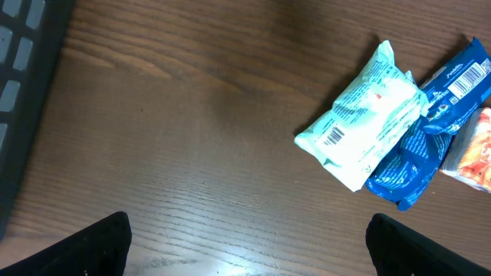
Q1. how far is the blue packet at x=457, y=87 in front of gripper along the direction its pointing
Round it. Reply in plain English.
A1. The blue packet at x=457, y=87 is 17 cm ahead.

Q2. What's the fingertip-to-target distance if the target is the barcode at x=474, y=73? Round it. Reply in plain English.
A2. Looks like 28 cm.

Q3. What's the left-right separation from the fingertips to the blue packet at x=457, y=87? Round it. Reply in plain English.
A3. Estimate: 20 cm to the right.

